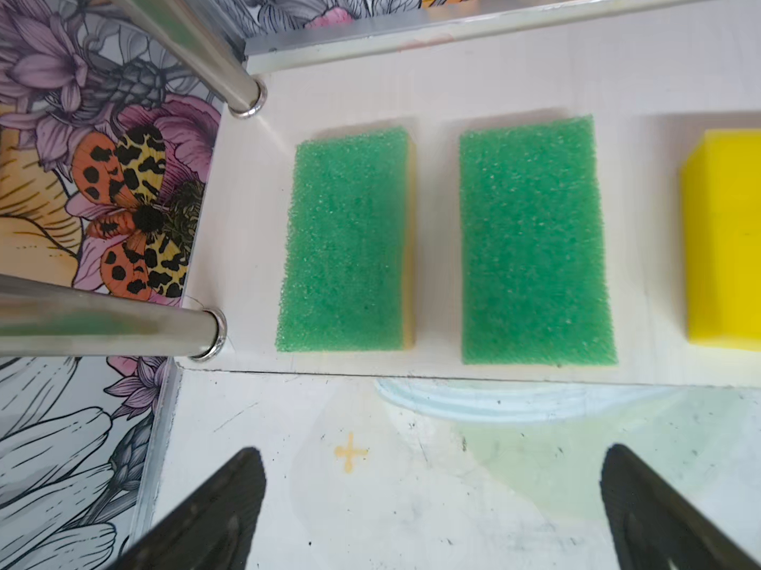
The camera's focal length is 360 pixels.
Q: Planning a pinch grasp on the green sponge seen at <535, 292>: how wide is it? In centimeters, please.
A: 6.4 cm
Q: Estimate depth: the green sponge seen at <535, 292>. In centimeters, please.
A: 16.4 cm
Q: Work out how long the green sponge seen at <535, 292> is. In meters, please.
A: 0.111 m
